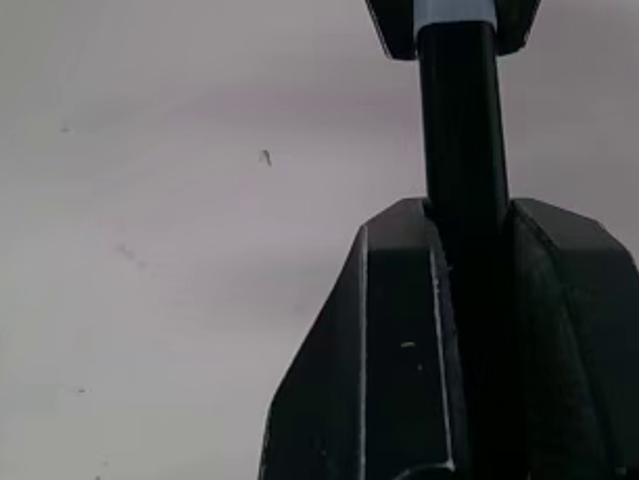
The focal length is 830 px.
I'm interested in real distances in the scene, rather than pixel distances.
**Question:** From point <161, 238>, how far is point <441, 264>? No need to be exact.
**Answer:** Somewhere around 0.12 m.

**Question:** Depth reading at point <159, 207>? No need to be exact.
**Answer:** Point <159, 207> sits about 0.19 m away.

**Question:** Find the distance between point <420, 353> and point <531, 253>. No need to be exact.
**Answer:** Approximately 0.02 m.

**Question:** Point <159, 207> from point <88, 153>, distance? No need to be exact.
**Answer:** I get 0.02 m.

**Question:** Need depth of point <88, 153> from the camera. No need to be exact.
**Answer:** Depth: 0.19 m.

